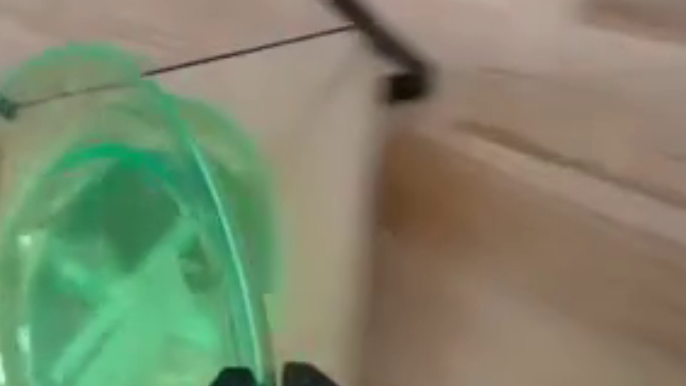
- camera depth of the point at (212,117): 30.1 cm
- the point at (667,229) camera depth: 25.5 cm
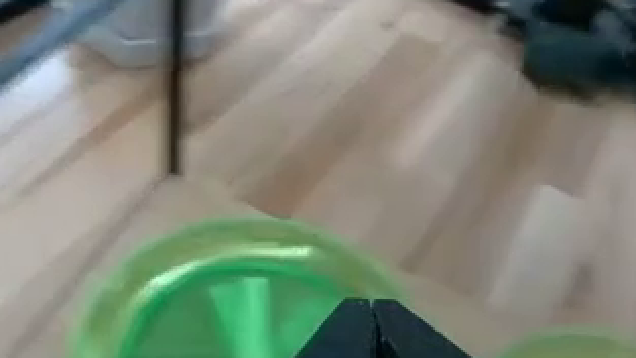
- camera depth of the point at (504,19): 64.0 cm
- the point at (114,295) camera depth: 29.5 cm
